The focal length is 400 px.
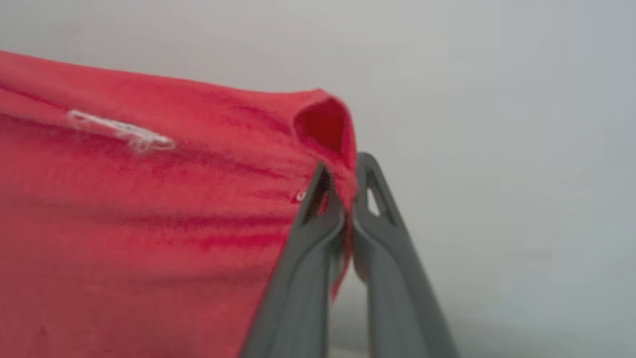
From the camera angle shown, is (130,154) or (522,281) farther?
(522,281)

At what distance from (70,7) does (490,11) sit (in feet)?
1.322

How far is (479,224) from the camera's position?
467 mm

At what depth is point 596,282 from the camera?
495 millimetres

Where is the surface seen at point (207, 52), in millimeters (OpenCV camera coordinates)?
(-110, -126, 393)

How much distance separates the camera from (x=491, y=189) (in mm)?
436

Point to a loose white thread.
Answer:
(123, 132)

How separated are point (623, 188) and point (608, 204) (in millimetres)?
24

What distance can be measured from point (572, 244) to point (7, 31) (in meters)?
0.679

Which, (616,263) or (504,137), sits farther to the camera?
(616,263)

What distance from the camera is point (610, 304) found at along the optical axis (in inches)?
20.29

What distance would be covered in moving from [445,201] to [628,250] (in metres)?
0.237

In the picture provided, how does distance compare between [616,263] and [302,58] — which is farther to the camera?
[616,263]

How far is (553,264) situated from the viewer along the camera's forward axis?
1.601 feet

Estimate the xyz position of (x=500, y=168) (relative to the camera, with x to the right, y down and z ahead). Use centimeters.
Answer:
(19.8, -1.1, 41.9)

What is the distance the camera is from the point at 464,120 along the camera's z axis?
39.3cm

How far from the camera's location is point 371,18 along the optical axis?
0.347 meters

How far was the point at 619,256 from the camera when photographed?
467 millimetres
